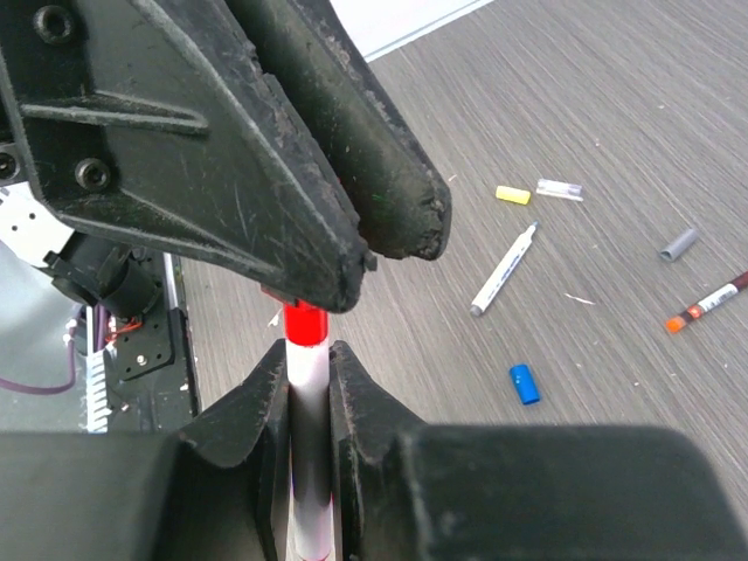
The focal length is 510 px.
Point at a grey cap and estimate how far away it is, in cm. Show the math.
Pixel: (673, 250)
Opposite edges: (663, 259), (697, 230)
Span in pixels = √((697 - 663)² + (259 - 230)²) = 45 px
Actual span ≈ 3.8 cm
Depth = focal length · actual span / span in pixels = 510 · 3.8 / 45 = 43.1 cm
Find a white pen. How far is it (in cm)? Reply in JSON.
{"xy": [508, 263], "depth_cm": 47.5}
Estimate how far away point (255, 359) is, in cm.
52.7
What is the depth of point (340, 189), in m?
0.09
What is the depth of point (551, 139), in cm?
52.8
